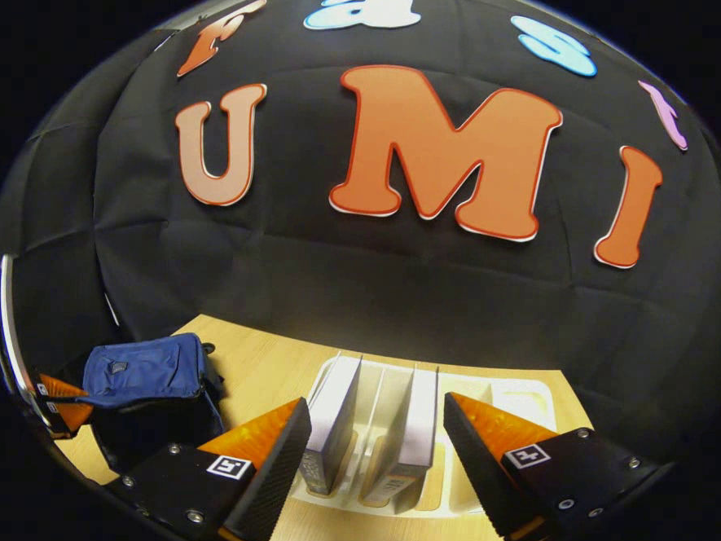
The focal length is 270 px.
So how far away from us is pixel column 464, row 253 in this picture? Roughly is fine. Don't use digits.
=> Seventeen inches.
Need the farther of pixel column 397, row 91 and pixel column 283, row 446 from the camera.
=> Pixel column 397, row 91.
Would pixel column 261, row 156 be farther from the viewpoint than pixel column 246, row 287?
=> Nope.
